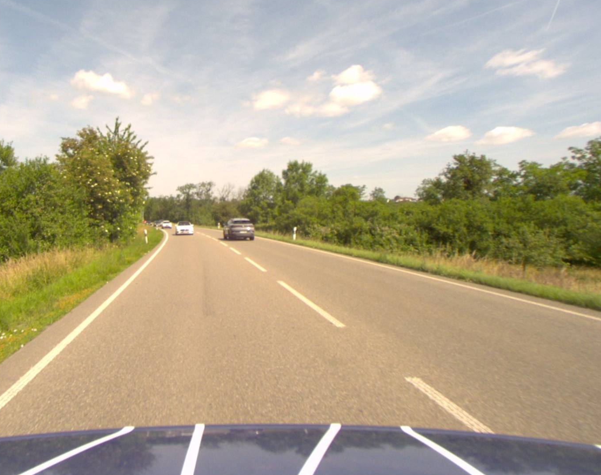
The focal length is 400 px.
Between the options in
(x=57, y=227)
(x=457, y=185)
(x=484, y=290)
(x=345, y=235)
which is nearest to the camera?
(x=484, y=290)

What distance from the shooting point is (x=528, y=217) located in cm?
3833

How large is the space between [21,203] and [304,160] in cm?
4545

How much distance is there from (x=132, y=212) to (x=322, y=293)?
61.8 feet

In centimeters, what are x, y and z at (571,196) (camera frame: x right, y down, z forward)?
(2376, -394, 4457)

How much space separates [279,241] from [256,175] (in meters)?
48.1

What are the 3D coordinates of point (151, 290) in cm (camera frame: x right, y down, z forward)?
(-359, 129, 902)

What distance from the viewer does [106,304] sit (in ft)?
24.6

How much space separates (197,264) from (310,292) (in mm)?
6589

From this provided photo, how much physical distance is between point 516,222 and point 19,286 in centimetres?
3679

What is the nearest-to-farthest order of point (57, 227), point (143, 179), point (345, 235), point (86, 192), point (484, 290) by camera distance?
1. point (484, 290)
2. point (57, 227)
3. point (86, 192)
4. point (143, 179)
5. point (345, 235)

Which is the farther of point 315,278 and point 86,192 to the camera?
point 86,192

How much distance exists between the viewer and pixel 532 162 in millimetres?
46563

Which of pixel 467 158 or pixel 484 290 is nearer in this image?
pixel 484 290

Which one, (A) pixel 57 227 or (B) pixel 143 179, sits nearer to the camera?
(A) pixel 57 227

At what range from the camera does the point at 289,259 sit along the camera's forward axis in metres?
16.1

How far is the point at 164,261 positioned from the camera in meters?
15.4

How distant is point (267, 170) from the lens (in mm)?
71984

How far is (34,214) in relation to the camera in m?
15.0

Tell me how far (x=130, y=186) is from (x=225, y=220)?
53995mm

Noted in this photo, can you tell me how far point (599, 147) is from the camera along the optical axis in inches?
1869

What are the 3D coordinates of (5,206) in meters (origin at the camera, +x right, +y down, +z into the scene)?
(-11.94, -1.22, 13.86)

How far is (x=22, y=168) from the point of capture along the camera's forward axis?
14912mm
